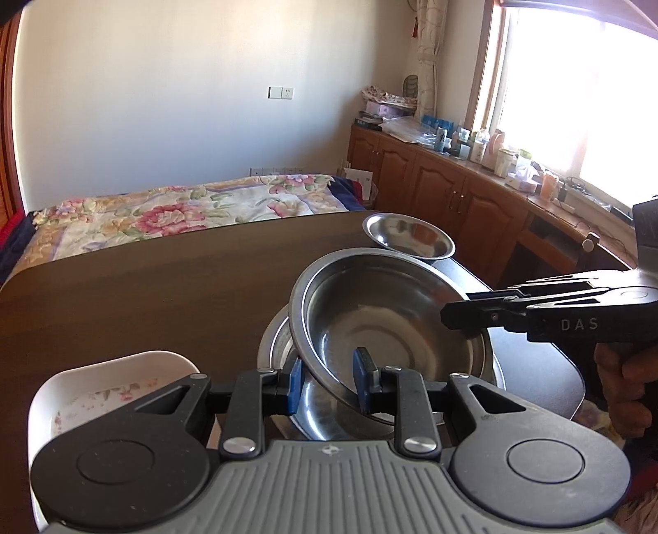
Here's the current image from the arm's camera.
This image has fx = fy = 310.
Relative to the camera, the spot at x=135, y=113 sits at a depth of 1.4m.
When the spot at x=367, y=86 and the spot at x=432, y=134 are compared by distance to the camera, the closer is the spot at x=432, y=134.
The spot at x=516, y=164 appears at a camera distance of 1.3m.
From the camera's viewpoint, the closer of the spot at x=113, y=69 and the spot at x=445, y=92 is the spot at x=113, y=69.
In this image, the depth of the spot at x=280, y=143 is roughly 1.9m.
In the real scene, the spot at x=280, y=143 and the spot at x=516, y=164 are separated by 1.5m, point to point.
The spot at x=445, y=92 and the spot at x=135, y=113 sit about 2.0m from each other.
